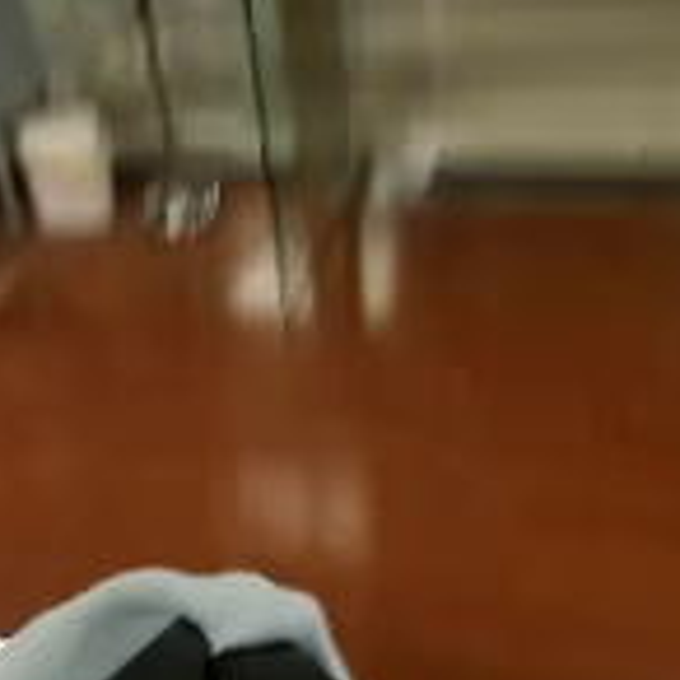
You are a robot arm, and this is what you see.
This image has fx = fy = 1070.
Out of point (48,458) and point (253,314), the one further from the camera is point (253,314).
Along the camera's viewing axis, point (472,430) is 2.13 m out.
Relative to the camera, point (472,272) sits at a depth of 2.66 m.
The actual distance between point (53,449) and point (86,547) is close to 0.33 m.
